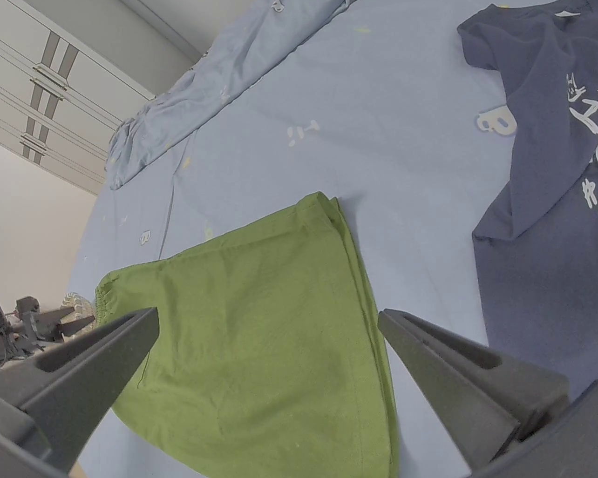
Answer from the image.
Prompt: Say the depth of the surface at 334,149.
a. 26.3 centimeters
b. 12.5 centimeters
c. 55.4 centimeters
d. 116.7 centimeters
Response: a.

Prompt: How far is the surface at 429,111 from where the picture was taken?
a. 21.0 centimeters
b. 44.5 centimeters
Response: a.

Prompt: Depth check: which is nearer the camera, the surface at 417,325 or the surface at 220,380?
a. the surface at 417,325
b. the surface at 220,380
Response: a.

